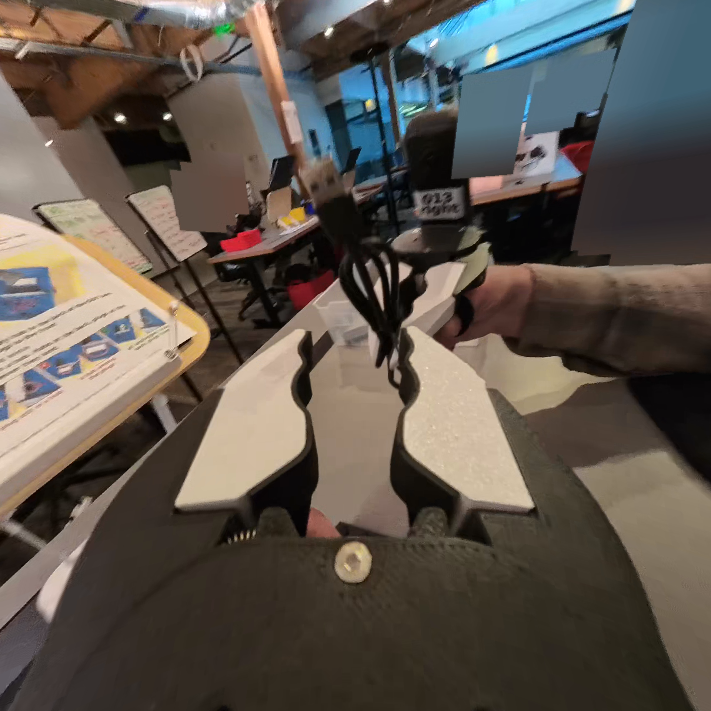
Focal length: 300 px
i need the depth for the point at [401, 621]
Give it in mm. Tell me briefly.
Close to 43 mm.
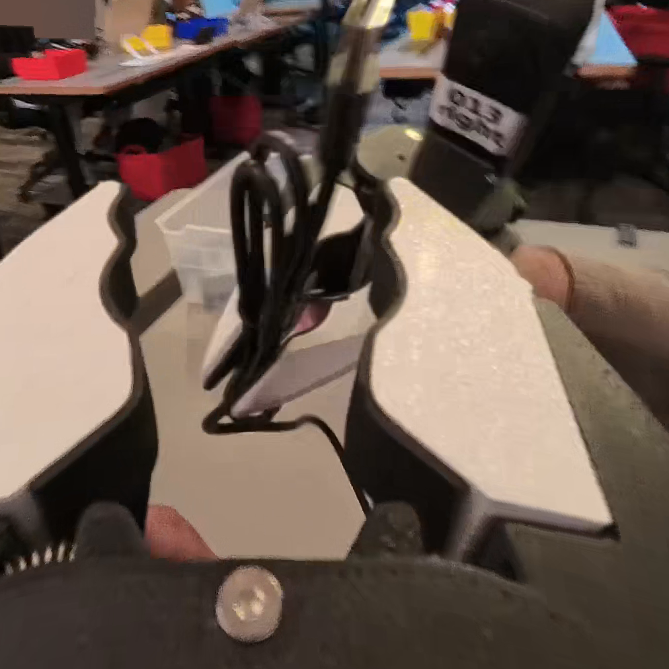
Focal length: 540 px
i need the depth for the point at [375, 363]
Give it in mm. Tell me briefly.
Close to 82 mm.
